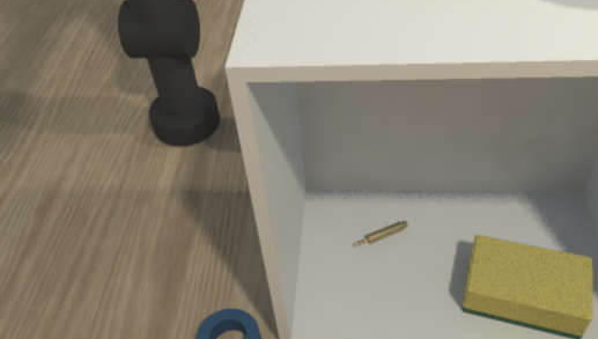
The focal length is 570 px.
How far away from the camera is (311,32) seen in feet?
0.993

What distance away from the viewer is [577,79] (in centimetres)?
48.2

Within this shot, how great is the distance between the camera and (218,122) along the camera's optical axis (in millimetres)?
695

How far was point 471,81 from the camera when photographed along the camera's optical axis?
491 mm

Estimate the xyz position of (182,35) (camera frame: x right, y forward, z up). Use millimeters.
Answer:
(-120, 580, 138)

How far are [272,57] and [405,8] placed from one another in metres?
0.081

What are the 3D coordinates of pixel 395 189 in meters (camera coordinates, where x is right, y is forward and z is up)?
(0.098, 0.594, -0.020)

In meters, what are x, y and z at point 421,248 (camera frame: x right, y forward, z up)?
(0.115, 0.542, -0.074)

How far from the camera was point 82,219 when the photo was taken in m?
0.611

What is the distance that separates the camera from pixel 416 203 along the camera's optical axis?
1.906ft

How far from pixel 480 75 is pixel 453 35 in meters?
0.027

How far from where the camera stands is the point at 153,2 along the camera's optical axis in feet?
1.849

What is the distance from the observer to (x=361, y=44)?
29.1 cm

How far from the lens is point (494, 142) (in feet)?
1.766

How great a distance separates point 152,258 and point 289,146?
0.203 m
